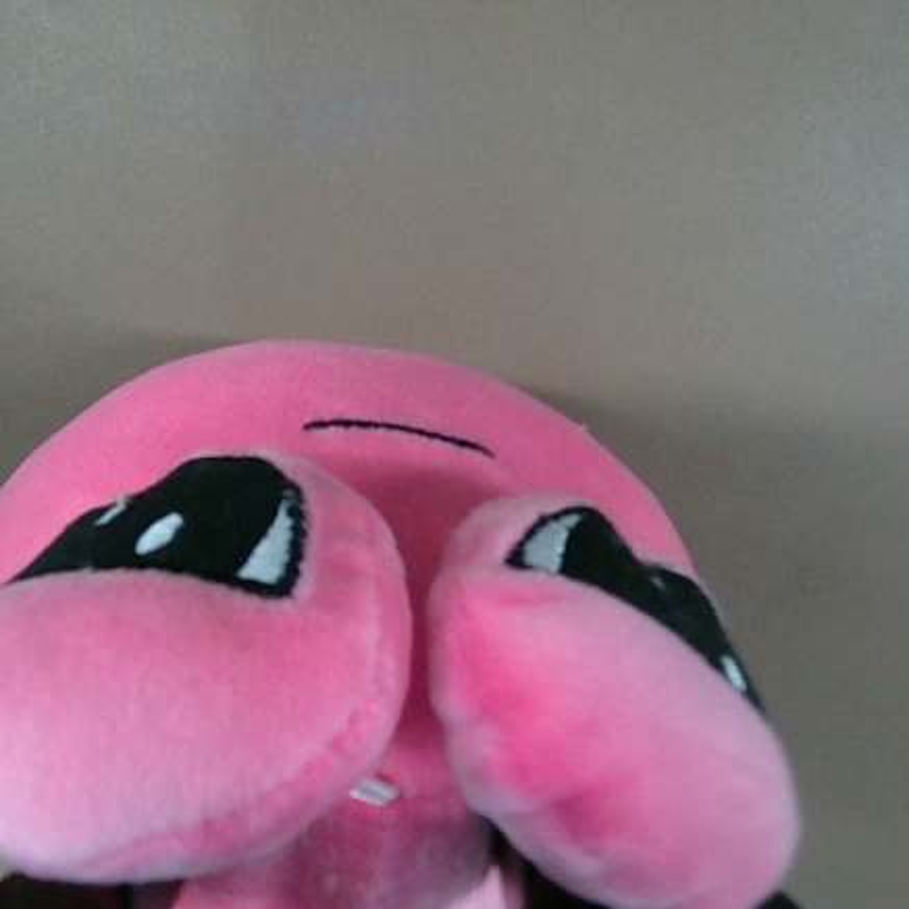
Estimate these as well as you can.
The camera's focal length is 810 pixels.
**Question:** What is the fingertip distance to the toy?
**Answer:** Roughly 92 mm.

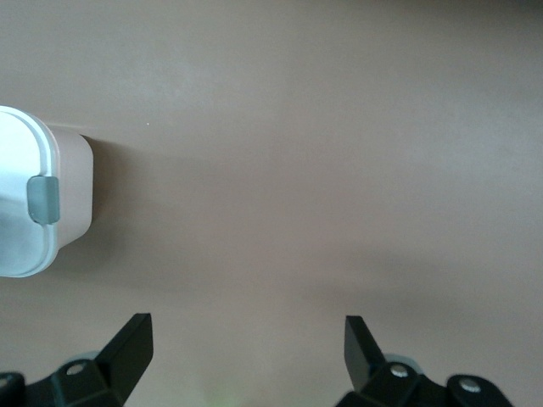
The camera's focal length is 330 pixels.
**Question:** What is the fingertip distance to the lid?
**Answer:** Roughly 428 mm.

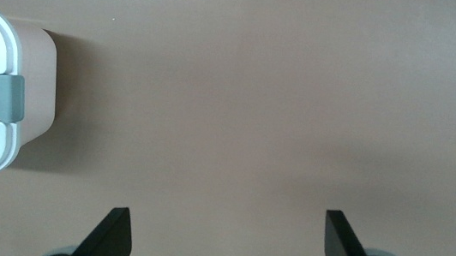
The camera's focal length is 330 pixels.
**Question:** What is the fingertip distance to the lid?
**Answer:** Roughly 419 mm.

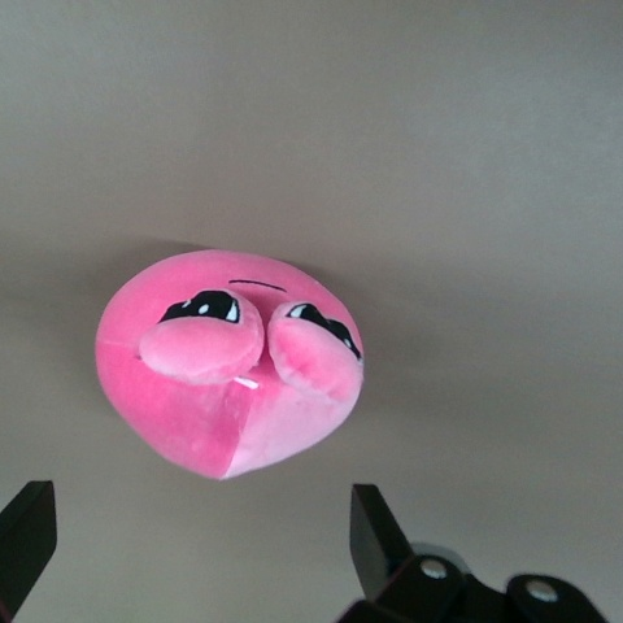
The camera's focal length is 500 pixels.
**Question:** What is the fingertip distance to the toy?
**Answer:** Roughly 75 mm.

